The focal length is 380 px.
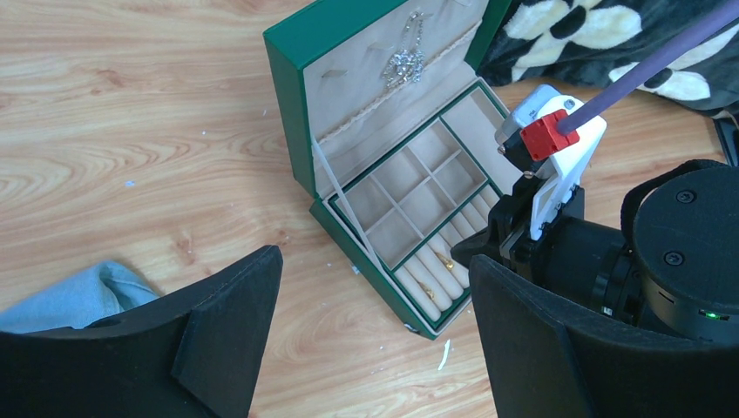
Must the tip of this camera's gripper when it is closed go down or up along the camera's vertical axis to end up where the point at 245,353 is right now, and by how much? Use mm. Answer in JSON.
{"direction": "down", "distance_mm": 24}

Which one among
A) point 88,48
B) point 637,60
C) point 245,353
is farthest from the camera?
point 637,60

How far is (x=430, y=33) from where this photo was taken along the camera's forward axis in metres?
0.301

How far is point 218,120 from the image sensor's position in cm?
38.4

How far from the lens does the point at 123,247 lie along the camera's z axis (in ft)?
1.125

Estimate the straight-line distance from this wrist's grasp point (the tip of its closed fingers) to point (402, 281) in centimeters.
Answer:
21.1

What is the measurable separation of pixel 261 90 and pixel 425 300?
0.910 feet

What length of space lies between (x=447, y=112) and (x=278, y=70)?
0.765 feet

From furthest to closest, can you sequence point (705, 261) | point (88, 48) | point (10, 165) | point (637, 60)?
point (637, 60) → point (88, 48) → point (10, 165) → point (705, 261)

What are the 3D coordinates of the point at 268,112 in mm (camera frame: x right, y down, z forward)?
(-114, -107, 399)

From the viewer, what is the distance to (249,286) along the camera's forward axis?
0.114 metres

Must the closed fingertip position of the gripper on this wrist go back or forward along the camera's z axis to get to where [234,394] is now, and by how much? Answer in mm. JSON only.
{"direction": "back", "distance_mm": 45}

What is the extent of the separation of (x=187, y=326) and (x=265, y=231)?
0.311m

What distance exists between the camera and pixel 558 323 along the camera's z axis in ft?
0.260

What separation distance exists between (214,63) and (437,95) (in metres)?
0.236

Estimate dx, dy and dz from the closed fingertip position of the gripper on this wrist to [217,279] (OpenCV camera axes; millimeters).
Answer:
(-44, 1, -43)

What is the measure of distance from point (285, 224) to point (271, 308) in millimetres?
255

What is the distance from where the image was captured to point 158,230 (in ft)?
1.159

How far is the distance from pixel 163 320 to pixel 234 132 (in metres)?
0.345

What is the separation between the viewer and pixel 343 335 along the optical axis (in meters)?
0.385

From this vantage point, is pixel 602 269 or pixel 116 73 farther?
pixel 116 73

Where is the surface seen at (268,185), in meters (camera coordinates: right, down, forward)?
(-0.111, -0.029, 0.388)

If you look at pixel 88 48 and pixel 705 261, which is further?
pixel 88 48

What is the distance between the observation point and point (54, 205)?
33.3 centimetres

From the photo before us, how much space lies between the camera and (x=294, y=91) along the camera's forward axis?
20.6 cm

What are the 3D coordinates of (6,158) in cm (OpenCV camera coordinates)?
(-32.7, -4.8, 32.9)

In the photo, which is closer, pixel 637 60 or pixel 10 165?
pixel 10 165
